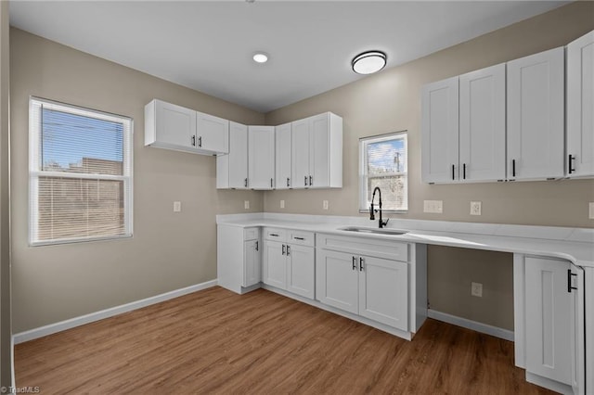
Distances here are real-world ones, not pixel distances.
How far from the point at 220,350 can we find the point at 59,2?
10.2 feet

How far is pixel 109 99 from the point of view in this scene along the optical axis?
2.93 metres

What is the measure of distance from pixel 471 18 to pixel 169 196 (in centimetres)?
371

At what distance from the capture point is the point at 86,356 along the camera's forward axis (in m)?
2.18

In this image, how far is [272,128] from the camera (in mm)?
4055

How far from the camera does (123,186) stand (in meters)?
3.08

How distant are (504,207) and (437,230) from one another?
0.60 meters

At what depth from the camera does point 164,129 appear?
10.2ft

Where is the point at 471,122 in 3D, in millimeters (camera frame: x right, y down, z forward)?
(1514, -646, 2297)

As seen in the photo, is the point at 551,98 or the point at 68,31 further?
the point at 68,31

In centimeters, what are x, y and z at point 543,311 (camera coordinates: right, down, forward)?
(165, 76, 177)

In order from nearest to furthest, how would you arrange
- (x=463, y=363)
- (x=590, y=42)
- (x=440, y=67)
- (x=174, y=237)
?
(x=590, y=42) < (x=463, y=363) < (x=440, y=67) < (x=174, y=237)

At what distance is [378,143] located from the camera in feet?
10.9

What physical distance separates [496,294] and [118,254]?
3.89 meters

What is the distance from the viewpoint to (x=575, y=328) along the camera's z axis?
163cm

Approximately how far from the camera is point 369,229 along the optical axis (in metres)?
3.20

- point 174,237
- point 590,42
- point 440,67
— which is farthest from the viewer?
point 174,237

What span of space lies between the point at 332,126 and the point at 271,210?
1.82 m

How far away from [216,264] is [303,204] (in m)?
1.57

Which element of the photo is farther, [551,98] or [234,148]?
[234,148]

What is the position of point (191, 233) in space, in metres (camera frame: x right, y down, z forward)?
(-1.45, 0.49, 3.66)

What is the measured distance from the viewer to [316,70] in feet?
10.5

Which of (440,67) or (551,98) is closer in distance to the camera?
(551,98)
